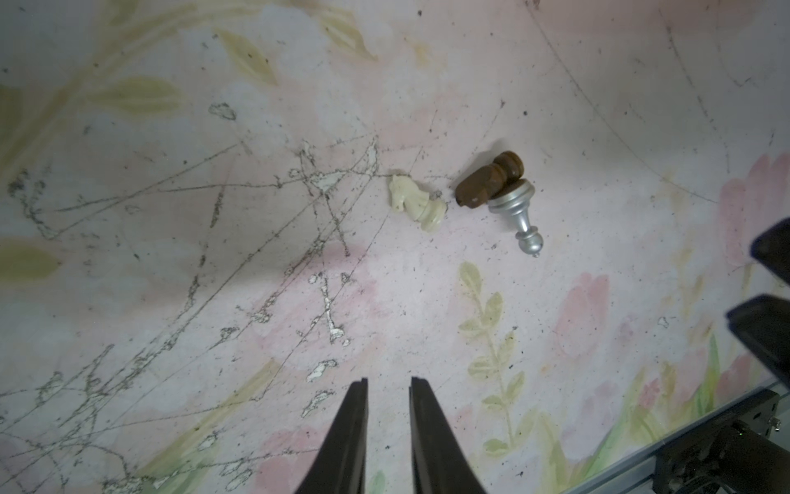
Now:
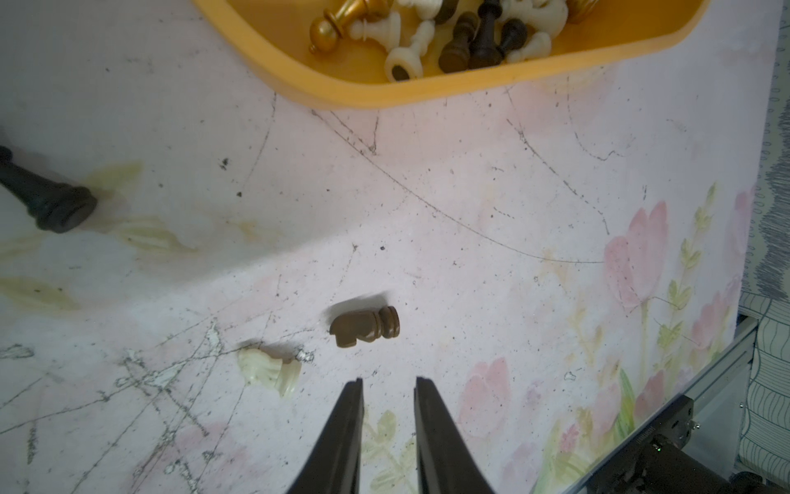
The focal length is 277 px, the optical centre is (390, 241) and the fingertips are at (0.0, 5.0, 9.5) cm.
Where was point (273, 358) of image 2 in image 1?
[421, 190]
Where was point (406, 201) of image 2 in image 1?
[554, 70]
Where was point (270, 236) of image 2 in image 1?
[436, 66]
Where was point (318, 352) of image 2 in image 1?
[452, 205]
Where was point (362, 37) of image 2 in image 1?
out of view
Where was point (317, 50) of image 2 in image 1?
out of view
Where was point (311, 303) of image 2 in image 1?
[455, 150]
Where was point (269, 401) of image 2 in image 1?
[403, 242]
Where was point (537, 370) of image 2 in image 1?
[634, 302]
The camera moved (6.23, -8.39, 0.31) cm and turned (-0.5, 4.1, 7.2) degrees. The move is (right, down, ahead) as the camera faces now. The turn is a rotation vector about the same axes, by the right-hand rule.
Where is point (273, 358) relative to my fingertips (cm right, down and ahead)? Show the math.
Match in image 1: (421, 190)
Lens distortion: small
With the camera's turn undone = (421, 190) rotated by (0.5, -4.1, -7.2) degrees = (394, 186)
Shift in y = 186 - 358 = -172 px
Pixels from centre = 186 - 241 = -55 px
Depth = (focal length * move down - pixels from centre * move ahead) / shift = (277 * (-8.39) - (-55) * 0.31) / (-172) = (-2324.03 - (-17.05)) / (-172) = -2306.98 / (-172) = 13.4 cm
Right of the camera: about -5.7 cm
Down from the camera: about 5.3 cm
Offset = (right, down, depth) - fingertips = (-5.7, 5.3, 13.4) - (0.0, 5.0, 9.5) = (-5.7, 0.3, 3.9) cm
Between the fingers? no
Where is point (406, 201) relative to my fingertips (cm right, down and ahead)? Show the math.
Match in image 1: (554, 70)
Lens distortion: small
With the camera's turn undone = (554, 70) rotated by (0.5, -4.1, -7.2) degrees = (507, 55)
Shift in y = 55 - 201 = -146 px
Pixels from centre = 55 - 241 = -186 px
Depth = (focal length * move down - pixels from centre * move ahead) / shift = (277 * (-8.39) - (-186) * 0.31) / (-146) = (-2324.03 - (-57.66)) / (-146) = -2266.37 / (-146) = 15.5 cm
Right of the camera = (x - centre x) * depth / focal length = (406 - 390) * 15.5 / 277 = 0.9 cm
Down from the camera = (y - centre y) * depth / focal length = (201 - 241) * 15.5 / 277 = -2.2 cm
Offset = (right, down, depth) - fingertips = (0.9, -2.2, 15.5) - (0.0, 5.0, 9.5) = (0.9, -7.2, 6.0) cm
Between the fingers? no
